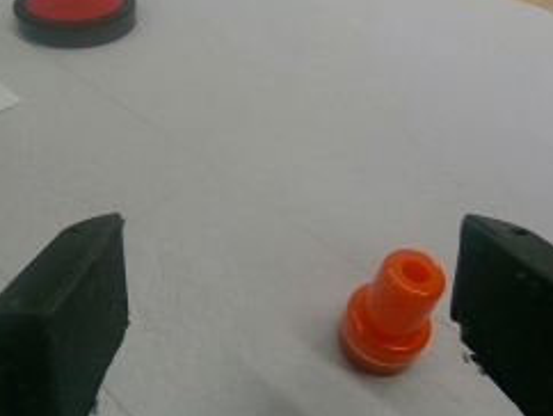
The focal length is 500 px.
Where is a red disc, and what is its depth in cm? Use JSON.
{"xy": [69, 1], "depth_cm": 29.0}
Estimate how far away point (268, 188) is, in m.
0.208
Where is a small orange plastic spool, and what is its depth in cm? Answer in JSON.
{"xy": [387, 325], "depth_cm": 14.3}
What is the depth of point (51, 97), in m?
0.244
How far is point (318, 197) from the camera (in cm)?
20.7
